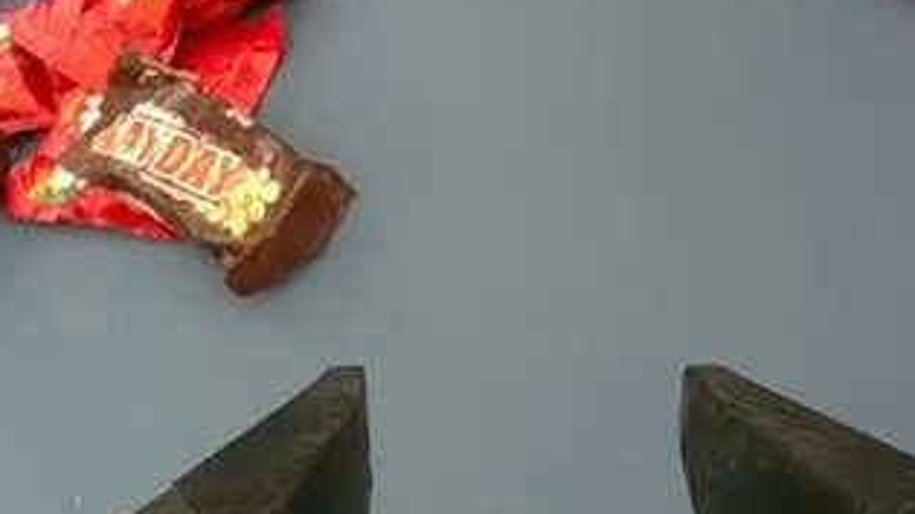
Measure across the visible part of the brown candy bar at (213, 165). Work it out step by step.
Physical size ≈ 3.4 cm
Opposite edges: (173, 227), (245, 118)
Apparent size = √((245 − 173)² + (227 − 118)²) = 131 px
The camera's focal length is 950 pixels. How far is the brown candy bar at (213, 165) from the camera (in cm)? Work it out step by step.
Distance from the camera = focal length × physical size ÷ apparent size = 950 × 3.4 ÷ 131 = 24.7 cm
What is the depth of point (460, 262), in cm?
22.8
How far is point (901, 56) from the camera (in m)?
0.225
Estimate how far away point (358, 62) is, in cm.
28.0
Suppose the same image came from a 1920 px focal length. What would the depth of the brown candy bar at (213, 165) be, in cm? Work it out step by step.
Distance from the camera = focal length × physical size ÷ apparent size = 1920 × 3.4 ÷ 131 = 49.8 cm
